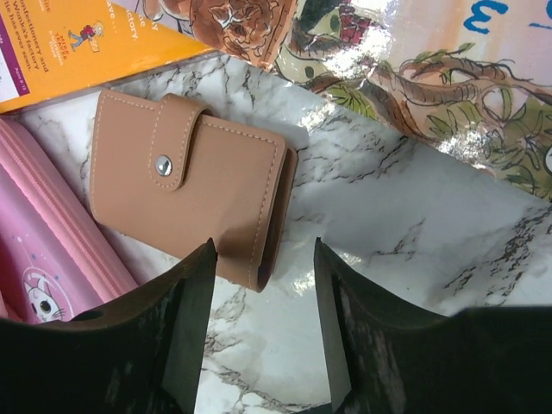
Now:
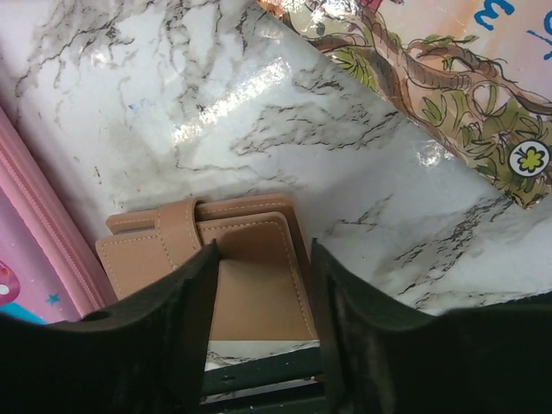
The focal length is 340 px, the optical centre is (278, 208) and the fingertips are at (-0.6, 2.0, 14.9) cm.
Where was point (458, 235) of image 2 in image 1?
[511, 253]
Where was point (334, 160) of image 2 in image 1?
[356, 192]
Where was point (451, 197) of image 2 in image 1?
[491, 213]
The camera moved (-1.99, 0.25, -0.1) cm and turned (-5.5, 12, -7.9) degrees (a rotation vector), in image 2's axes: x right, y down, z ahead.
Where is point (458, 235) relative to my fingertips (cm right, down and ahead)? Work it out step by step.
Same point in image 1: (511, 253)
Lens distortion: small
Corrected for the turn = (511, 253) rotated by (5.5, -12, 7.9) degrees = (412, 240)
Parallax in x = 412 - 458 = -46 px
Pixels from centre = 412 - 278 = 134 px
Depth = (focal length * move right - pixels from centre * move ahead) / parallax = (340 * (-1.99) - 134 * (-0.1)) / (-46) = (-676.6 - (-13.4)) / (-46) = -663.2 / (-46) = 14.4 cm
Right of the camera = (x - centre x) * depth / focal length = (458 - 278) * 14.4 / 340 = 7.6 cm
Down from the camera = (y - centre y) * depth / focal length = (235 - 208) * 14.4 / 340 = 1.1 cm
From the fingertips = (right, down, depth) - fingertips = (7.6, 1.1, 14.4) - (-0.6, 2.0, 14.9) = (8.2, -0.9, -0.5) cm
Is that point where the fingertips would close? no
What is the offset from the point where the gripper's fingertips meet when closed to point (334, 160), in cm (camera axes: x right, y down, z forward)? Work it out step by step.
Same point in image 1: (356, 192)
Lens distortion: small
Corrected for the turn = (356, 192) rotated by (5.5, -12, 7.9) degrees = (288, 166)
Parallax in x = 288 - 334 = -46 px
Pixels from centre = 288 - 278 = 10 px
Depth = (focal length * move right - pixels from centre * move ahead) / parallax = (340 * (-1.99) - 10 * (-0.1)) / (-46) = (-676.6 - (-1)) / (-46) = -675.6 / (-46) = 14.7 cm
Right of the camera = (x - centre x) * depth / focal length = (334 - 278) * 14.7 / 340 = 2.4 cm
Down from the camera = (y - centre y) * depth / focal length = (160 - 208) * 14.7 / 340 = -2.1 cm
From the fingertips = (right, down, depth) - fingertips = (2.4, -2.1, 14.7) - (-0.6, 2.0, 14.9) = (3.0, -4.1, -0.2) cm
Is that point where the fingertips would close? no
